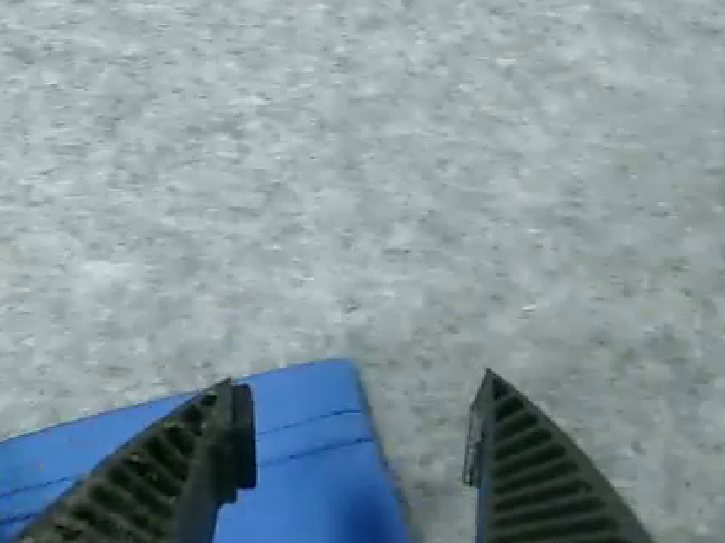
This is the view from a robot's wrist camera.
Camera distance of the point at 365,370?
Its depth is about 17 cm.
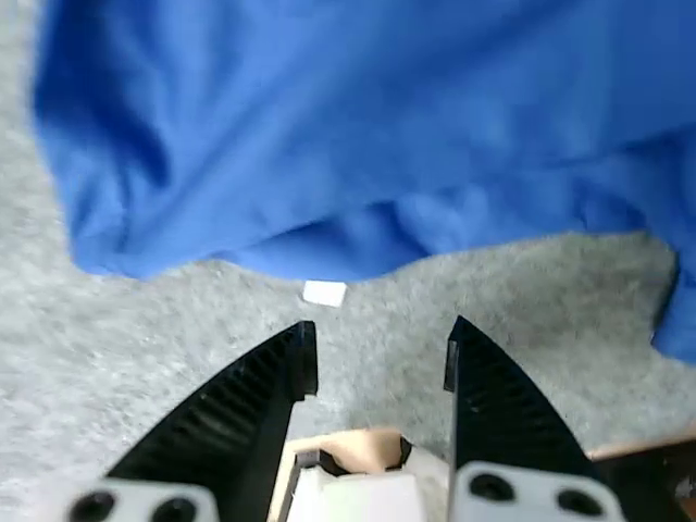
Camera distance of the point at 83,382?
Its depth is about 21 cm.
